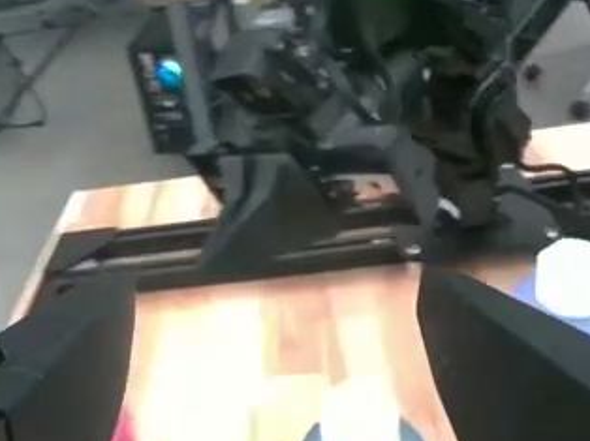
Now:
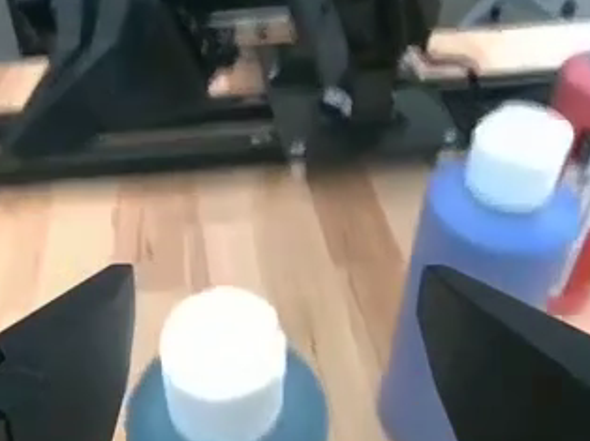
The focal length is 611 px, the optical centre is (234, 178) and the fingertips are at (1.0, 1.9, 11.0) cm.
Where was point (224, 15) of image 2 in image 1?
[351, 173]
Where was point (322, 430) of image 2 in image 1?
out of view
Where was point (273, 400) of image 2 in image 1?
out of view
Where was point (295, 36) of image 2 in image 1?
[399, 189]
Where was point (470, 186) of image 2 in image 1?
[538, 301]
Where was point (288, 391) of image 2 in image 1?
out of view
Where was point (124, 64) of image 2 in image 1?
[276, 211]
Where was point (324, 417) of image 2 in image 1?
out of view
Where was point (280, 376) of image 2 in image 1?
[399, 435]
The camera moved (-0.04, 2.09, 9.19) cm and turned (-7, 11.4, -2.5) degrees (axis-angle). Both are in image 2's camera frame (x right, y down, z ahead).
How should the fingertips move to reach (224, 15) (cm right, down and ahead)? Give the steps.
Same point in image 1: (351, 173)
Lens distortion: small
With the camera's turn undone = (351, 173) rotated by (7, -11.4, 2.5) degrees = (230, 101)
Parallax in y = 101 - 15 = 86 px
Pixels from centre = 101 - 178 = -77 px
Depth = (focal length · move down - pixels from centre · move ahead) / parallax = (611 · 2.09 - (-77) · 9.19) / 86 = (1276.99 - (-707.63)) / 86 = 1984.62 / 86 = 23.1 cm
Right of the camera = (x - centre x) · depth / focal length = (224 - 234) · 23.1 / 611 = -0.4 cm
Down from the camera = (y - centre y) · depth / focal length = (15 - 178) · 23.1 / 611 = -6.2 cm
Offset = (right, down, depth) - fingertips = (-0.4, -6.2, 23.1) - (1.0, 1.9, 11.0) = (-1.4, -8.1, 12.1) cm
Between the fingers? no
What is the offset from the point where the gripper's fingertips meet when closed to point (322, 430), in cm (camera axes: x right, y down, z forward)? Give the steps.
Same point in image 1: out of view, so can't triangulate
Estimated depth ≈ 14.3 cm
Right of the camera = (x - centre x) · depth / focal length = (322 - 234) · 14.3 / 611 = 2.1 cm
Down from the camera = (y - centre y) · depth / focal length = (430 - 178) · 14.3 / 611 = 5.9 cm
Offset = (right, down, depth) - fingertips = (2.1, 5.9, 14.3) - (1.0, 1.9, 11.0) = (1.1, 4.0, 3.3) cm
Between the fingers? no
